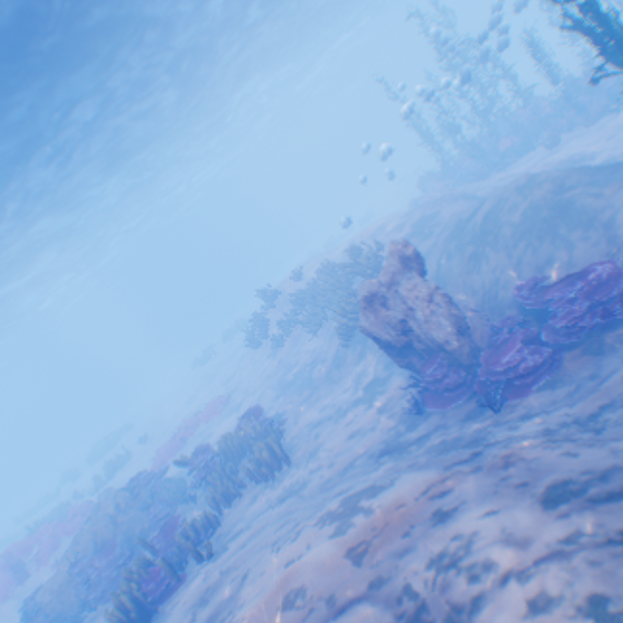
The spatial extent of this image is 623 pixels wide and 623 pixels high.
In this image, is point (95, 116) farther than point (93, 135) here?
No

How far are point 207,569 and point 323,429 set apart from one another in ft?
17.2

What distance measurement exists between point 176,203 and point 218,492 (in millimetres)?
53458

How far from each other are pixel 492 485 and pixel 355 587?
1.70 meters

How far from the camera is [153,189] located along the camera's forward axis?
48.3 metres

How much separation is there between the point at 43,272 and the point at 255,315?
2207cm

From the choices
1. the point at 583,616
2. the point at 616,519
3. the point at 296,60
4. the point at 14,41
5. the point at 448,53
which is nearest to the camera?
the point at 583,616

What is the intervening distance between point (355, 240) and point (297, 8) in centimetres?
1800

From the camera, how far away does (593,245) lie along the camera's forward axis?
11.3 metres

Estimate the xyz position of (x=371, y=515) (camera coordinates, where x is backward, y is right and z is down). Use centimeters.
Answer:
(-718, 66, 237)

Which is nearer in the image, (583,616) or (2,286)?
(583,616)

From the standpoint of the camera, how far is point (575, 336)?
9947mm

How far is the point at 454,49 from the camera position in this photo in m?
24.7

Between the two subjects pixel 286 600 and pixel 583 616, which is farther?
pixel 286 600

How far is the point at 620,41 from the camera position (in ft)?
34.9

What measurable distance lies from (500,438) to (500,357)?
7.26ft

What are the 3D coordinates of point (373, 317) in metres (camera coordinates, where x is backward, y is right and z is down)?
(-12.46, 1.17, 0.13)

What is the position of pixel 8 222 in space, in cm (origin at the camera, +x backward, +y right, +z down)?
(-2779, -1425, -412)

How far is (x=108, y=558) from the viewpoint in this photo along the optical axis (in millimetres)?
16187

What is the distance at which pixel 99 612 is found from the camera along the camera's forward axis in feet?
51.6

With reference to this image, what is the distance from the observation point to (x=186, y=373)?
4778 cm

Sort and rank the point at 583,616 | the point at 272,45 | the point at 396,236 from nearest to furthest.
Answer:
the point at 583,616 → the point at 396,236 → the point at 272,45

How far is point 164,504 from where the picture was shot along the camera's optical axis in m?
18.2
